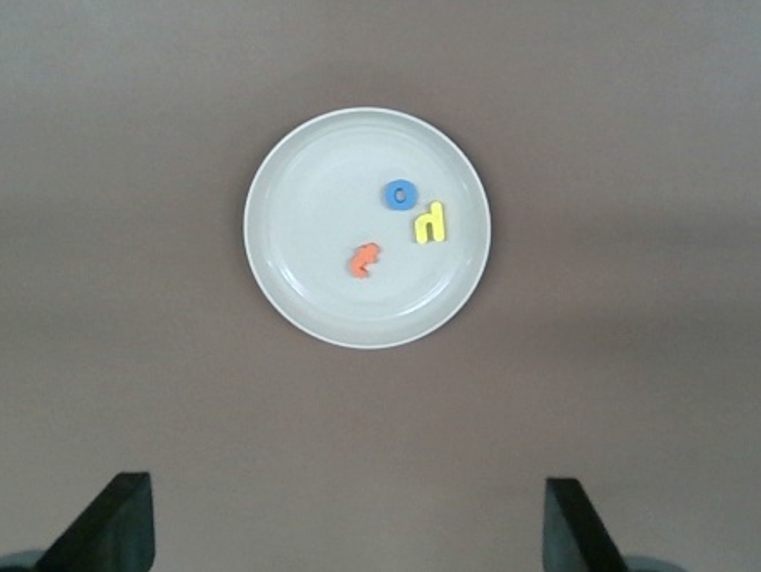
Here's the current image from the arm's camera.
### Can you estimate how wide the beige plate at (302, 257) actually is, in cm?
20.0 centimetres

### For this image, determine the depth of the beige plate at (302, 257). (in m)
About 0.564 metres from the camera.

